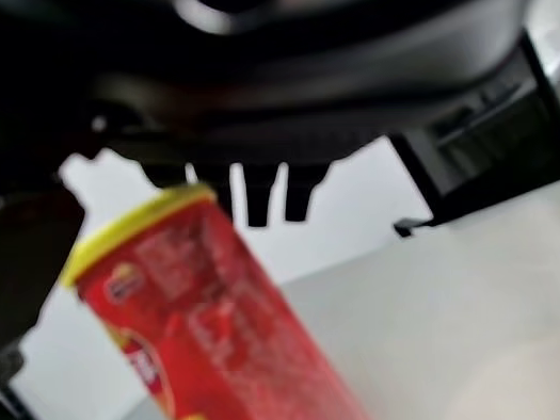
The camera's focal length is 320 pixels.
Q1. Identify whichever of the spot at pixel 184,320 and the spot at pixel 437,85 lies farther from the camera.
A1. The spot at pixel 184,320

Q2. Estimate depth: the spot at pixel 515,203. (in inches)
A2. ~15.8 inches

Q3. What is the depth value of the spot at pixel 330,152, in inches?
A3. ~3.2 inches

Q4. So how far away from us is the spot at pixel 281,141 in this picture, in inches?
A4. ~2.9 inches

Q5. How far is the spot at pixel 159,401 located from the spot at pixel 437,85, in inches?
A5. ~6.1 inches

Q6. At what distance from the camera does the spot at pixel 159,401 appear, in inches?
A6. ~5.3 inches

